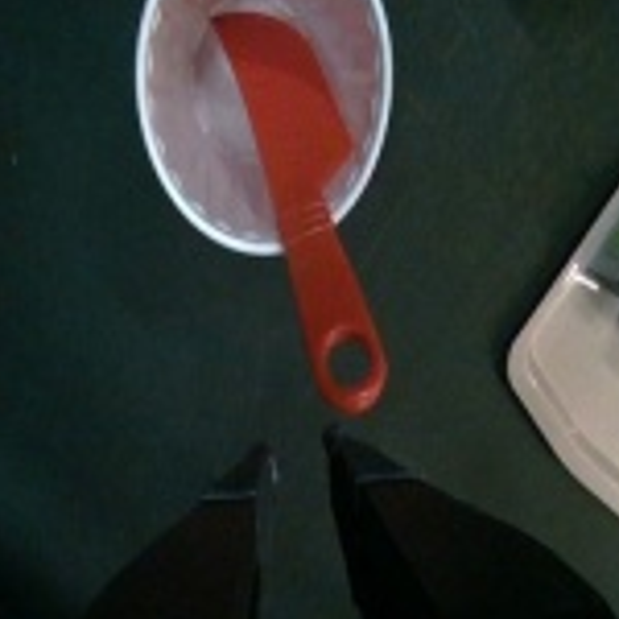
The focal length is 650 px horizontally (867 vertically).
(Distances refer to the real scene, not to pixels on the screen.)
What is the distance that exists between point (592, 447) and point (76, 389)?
32.1 centimetres

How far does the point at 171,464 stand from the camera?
38.6cm

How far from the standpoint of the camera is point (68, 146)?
342 mm

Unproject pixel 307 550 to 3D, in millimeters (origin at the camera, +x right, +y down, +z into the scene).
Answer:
(-1, 116, 407)

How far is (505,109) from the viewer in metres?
0.36

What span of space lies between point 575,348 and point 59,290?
12.02 inches

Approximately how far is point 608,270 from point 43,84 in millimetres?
317

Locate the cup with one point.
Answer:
[196,22]

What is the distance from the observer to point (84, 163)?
1.132ft

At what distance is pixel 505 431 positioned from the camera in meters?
0.40

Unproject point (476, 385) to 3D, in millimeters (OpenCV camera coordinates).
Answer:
(101, 35, 396)

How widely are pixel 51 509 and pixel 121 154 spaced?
0.550 feet

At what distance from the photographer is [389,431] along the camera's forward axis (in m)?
0.40

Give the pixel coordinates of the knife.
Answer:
(290, 154)

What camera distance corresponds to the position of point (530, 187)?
372 mm

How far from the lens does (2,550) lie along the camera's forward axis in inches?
15.02
